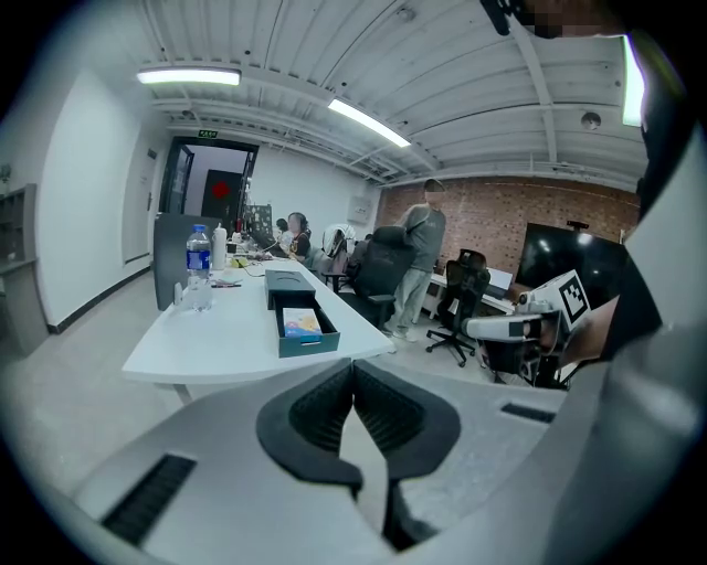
1. What is the distance between the camera and the container at (289, 286)?
1: 0.37m
2: 0.75m
3: 0.52m
4: 0.26m
3: 0.52m
2. In this picture, how far from the camera is the package at (301, 324)?
1: 0.39m
2: 0.55m
1: 0.39m
3. How far away does pixel (287, 178) sit from the point where this was shot?
1: 9.44m
2: 3.09m
3: 5.40m
2: 3.09m
4. Along the viewing direction, how far away is pixel (281, 216)?
1: 3.28m
2: 7.05m
1: 3.28m
5. Distance of pixel (330, 130) from the lens?
1: 1.12m
2: 4.45m
3: 2.23m
4: 0.56m
3: 2.23m
6. Is distance camera to pixel (310, 226) smaller than 1.9m?
1: Yes
2: No
2: No
